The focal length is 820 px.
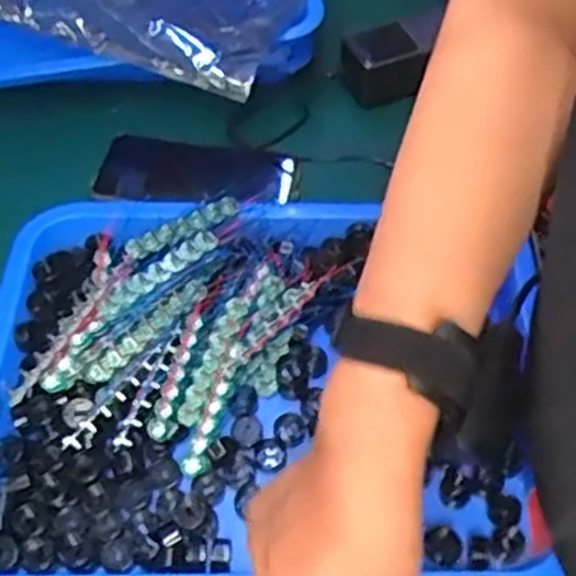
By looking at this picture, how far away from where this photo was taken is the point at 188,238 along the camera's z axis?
1.994 ft

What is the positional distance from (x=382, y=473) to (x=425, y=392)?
42mm

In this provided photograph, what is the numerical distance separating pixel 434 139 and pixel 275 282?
265 mm

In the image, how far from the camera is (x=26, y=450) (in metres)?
0.542

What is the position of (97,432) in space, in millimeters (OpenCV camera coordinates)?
(-122, 94, 541)

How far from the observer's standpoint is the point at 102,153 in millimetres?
739

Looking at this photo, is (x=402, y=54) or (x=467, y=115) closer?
(x=467, y=115)

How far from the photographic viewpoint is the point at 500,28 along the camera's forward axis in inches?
12.68

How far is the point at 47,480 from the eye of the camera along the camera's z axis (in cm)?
53.1

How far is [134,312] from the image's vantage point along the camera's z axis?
0.562 metres

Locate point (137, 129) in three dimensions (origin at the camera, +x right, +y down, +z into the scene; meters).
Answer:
(-0.130, -0.139, 0.735)

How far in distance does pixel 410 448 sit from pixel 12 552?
272 mm

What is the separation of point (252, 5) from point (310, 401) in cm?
36.6

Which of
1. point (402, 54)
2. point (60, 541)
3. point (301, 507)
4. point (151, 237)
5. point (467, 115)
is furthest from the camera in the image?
point (402, 54)

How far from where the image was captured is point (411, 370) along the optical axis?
0.356 m

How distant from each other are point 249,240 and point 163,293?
8.6cm

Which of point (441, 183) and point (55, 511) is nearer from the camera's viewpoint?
point (441, 183)

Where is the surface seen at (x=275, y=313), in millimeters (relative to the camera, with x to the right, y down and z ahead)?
(-8, 19, 591)

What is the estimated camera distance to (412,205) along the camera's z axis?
0.362m

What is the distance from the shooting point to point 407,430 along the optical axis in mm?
360

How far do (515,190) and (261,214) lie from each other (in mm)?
304

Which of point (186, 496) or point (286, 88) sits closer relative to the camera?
point (186, 496)

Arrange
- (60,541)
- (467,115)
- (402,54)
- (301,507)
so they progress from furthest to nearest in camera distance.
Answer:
1. (402,54)
2. (60,541)
3. (301,507)
4. (467,115)
